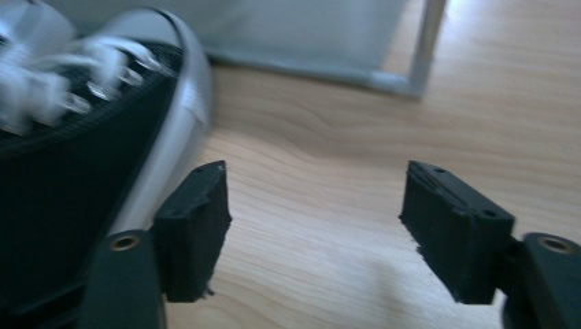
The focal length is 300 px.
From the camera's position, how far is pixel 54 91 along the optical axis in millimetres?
139

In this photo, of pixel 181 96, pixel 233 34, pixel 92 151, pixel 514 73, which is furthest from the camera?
pixel 233 34

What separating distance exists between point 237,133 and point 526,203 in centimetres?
16.2

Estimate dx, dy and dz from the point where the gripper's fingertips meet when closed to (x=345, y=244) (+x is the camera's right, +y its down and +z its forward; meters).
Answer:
(0.018, 0.032, 0.030)

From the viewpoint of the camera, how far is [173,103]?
16.0cm

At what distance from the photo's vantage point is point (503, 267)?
6.7 cm

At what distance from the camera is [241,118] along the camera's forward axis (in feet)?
0.667

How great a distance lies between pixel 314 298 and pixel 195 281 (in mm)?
76

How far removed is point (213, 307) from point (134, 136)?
9.1 centimetres

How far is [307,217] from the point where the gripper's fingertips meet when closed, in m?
0.046

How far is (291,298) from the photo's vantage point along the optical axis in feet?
0.433

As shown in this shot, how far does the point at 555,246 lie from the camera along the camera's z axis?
2.44 inches

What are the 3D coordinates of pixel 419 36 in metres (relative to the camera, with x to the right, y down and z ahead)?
(0.093, -0.091, 0.211)

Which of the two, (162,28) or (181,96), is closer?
(181,96)

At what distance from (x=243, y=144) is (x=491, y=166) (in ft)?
0.460

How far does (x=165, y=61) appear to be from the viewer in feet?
0.555

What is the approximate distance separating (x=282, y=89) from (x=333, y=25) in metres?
0.083

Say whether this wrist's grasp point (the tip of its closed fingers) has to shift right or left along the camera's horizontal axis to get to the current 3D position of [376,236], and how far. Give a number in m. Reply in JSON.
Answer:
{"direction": "right", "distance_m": 0.032}

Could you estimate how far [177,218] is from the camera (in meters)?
0.066

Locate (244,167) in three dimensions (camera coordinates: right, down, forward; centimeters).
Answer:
(-2.7, 0.2, 17.8)

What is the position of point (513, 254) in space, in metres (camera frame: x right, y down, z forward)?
(0.050, 0.020, 0.066)

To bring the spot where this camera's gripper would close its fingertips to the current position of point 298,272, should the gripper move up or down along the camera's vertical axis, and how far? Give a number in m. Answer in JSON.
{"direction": "down", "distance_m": 0.044}

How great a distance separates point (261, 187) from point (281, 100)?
70 millimetres

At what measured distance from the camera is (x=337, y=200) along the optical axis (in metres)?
0.157

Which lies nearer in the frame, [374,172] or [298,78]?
[374,172]

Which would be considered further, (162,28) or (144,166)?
(162,28)

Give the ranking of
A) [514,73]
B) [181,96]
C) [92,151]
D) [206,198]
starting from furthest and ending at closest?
[514,73] → [181,96] → [92,151] → [206,198]
